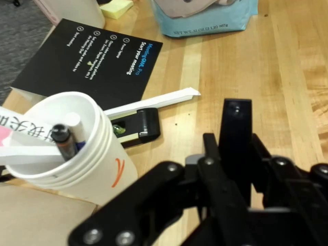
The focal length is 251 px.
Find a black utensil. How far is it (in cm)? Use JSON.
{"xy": [236, 116], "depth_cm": 15.2}
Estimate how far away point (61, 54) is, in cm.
38.2
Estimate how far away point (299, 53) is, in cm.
33.8
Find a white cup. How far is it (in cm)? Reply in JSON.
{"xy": [114, 170], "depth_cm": 22.7}
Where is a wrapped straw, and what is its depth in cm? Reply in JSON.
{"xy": [159, 100], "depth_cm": 32.6}
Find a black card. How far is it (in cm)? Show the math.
Location: (104, 68)
Endpoints: (35, 54), (148, 81)
Apparent size = sqrt((148 - 35)^2 + (81 - 54)^2) = 116 px
Real size: about 17.4 cm
Distance from the camera = focal length * real size / apparent size = 251 * 17.4 / 116 = 37.6 cm
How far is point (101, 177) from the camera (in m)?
0.214
